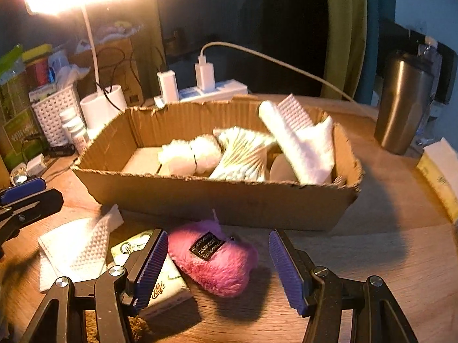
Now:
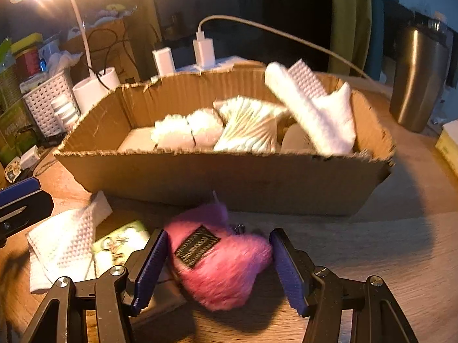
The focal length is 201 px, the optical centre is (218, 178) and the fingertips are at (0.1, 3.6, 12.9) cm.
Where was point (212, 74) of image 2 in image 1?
[213, 104]
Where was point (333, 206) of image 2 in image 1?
[311, 223]
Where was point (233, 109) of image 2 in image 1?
[230, 138]
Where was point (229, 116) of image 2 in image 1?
[227, 144]
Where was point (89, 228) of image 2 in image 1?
[104, 235]
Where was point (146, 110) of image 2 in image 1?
[152, 132]
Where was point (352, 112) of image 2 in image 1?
[333, 142]
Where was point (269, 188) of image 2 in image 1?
[257, 208]
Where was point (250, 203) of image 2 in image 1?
[242, 219]
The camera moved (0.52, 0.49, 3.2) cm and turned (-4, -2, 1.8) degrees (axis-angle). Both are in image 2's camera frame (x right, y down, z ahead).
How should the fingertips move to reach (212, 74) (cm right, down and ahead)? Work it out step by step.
Match in image 1: (213, 104)
Lens distortion: too large to triangulate
Depth by eye ≈ 18.8 cm
Right of the camera ≈ -0.6 cm
Down from the camera ≈ -10.9 cm
Offset = (right, down, depth) − fingertips = (-0.6, -10.9, 18.8) − (0.1, 3.6, 12.9) = (-0.7, -14.5, 5.9) cm
Between the fingers? no
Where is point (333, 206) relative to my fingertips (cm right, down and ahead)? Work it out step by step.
Match in image 1: (311, 223)
Lens distortion: too large to triangulate
Depth by eye ≈ 12.4 cm
Right of the camera ≈ 8.2 cm
Down from the camera ≈ 1.9 cm
Offset = (right, down, depth) − fingertips = (8.2, 1.9, 12.4) − (0.1, 3.6, 12.9) = (8.1, -1.7, -0.5) cm
Between the fingers? no
